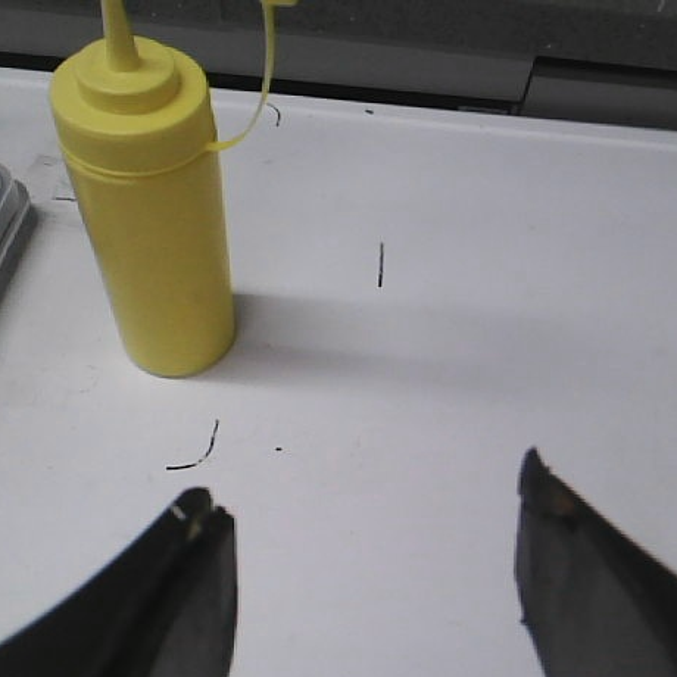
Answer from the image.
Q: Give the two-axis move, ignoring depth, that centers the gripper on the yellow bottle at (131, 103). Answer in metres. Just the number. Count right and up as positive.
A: (-0.088, +0.057)
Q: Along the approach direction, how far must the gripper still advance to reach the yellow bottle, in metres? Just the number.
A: 0.186
